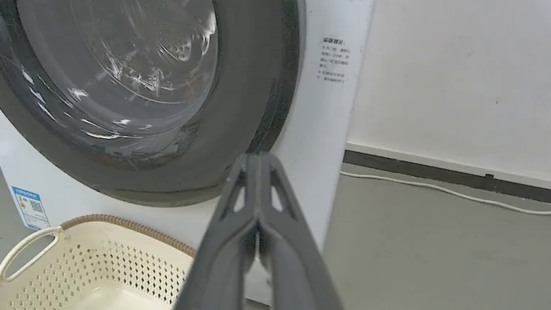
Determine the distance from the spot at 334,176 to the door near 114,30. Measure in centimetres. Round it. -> 35
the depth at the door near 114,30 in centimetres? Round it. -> 47
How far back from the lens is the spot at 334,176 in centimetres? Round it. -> 45
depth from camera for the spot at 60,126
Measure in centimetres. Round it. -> 50
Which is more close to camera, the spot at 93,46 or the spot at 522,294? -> spot at 93,46
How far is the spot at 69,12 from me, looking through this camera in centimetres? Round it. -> 46
